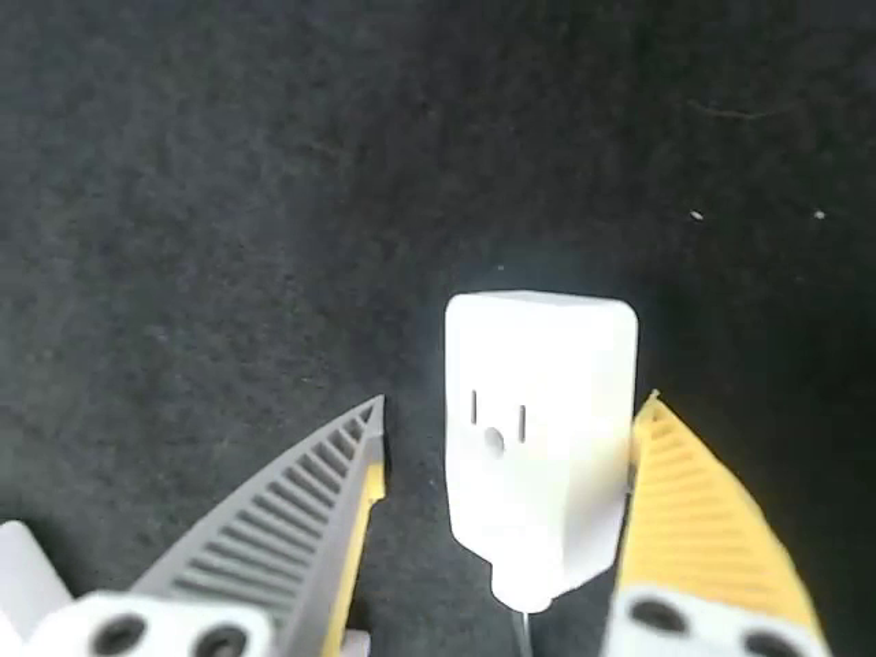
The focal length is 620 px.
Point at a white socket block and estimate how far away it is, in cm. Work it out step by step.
Location: (539, 363)
Endpoints: (446, 452), (628, 452)
Span in the image = 628 − 446 = 182 px
Physical span ≈ 3.3 cm
Distance = focal length × physical span / span in the image = 620 × 3.3 / 182 = 11.2 cm
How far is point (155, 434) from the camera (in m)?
0.15
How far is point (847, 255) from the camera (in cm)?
11.7
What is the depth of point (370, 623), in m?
0.15
